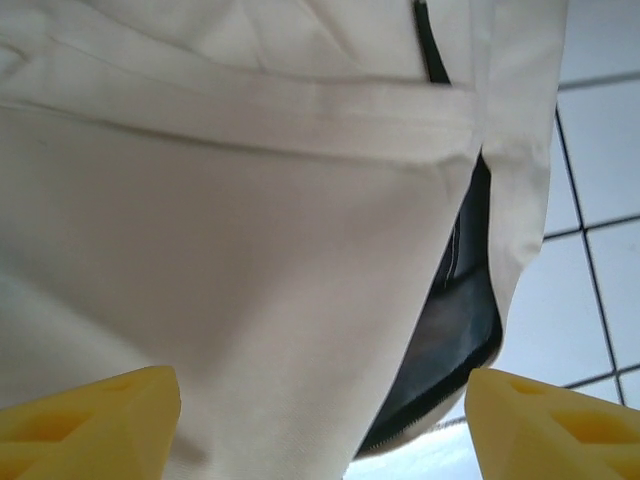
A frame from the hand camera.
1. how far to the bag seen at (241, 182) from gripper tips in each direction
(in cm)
The three-part move needed to put the fingertips on the bag seen at (241, 182) is 4.1 cm to the left, 1.1 cm up and 12.2 cm forward.
